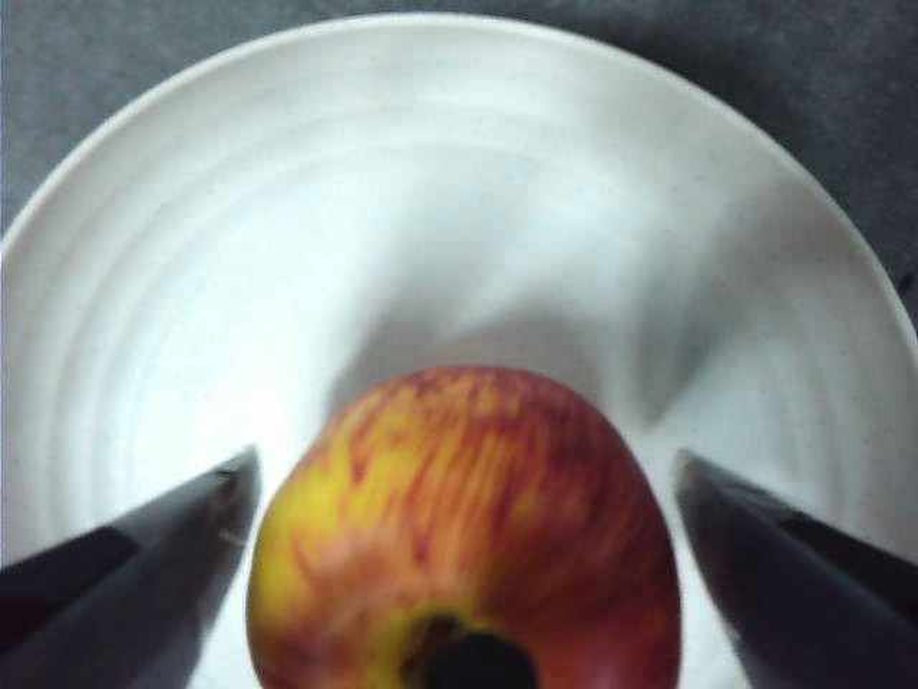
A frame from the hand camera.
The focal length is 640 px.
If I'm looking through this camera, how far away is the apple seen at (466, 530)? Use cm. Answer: Seen from the camera, the apple seen at (466, 530) lies at a depth of 8.3 centimetres.
